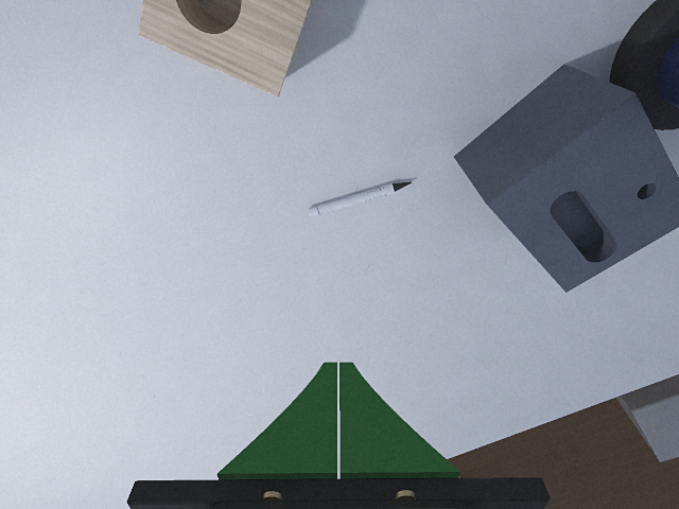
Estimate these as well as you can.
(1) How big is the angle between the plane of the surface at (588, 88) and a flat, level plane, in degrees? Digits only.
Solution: 90
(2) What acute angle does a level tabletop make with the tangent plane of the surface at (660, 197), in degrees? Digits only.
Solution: 0
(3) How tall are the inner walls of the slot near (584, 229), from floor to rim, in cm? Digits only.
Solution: 2
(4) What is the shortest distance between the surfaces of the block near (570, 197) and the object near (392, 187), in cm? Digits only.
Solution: 4
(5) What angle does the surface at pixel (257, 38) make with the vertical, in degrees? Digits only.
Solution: 90
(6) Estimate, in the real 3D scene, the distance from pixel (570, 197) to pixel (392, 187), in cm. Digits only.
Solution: 12
